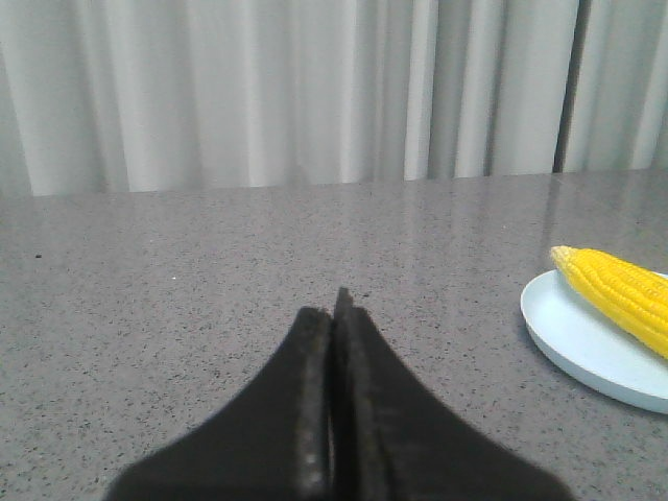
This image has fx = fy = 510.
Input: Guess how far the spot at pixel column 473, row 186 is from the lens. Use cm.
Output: 76.0 cm
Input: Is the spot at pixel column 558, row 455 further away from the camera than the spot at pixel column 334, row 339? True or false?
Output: true
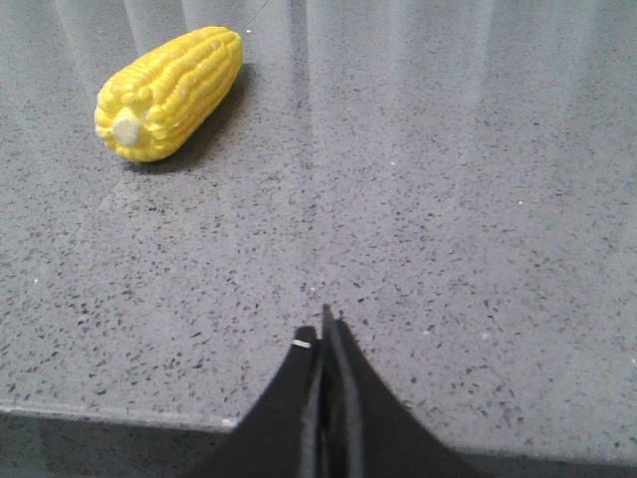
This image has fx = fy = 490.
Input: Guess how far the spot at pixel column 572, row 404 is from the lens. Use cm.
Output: 15.0 cm
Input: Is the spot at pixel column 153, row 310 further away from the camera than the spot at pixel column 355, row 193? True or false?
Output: false
